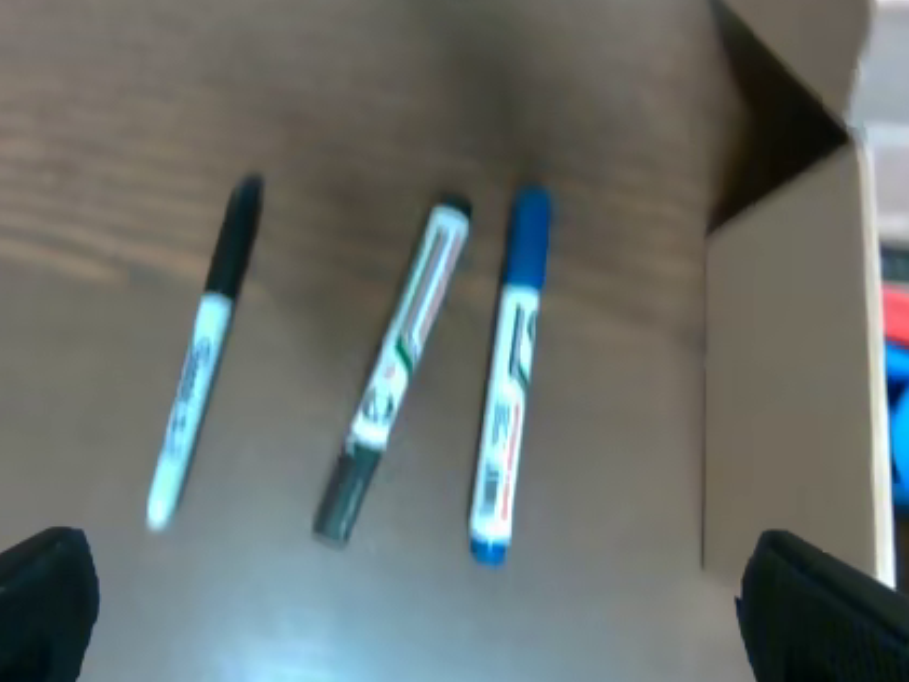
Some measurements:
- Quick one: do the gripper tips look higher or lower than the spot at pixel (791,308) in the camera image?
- Lower.
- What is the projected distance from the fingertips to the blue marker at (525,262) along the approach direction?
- Roughly 0.183 metres.
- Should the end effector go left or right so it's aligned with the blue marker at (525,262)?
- Right.
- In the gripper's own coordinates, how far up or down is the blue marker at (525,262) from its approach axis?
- 0.027 metres down.
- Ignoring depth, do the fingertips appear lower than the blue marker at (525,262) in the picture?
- Yes.
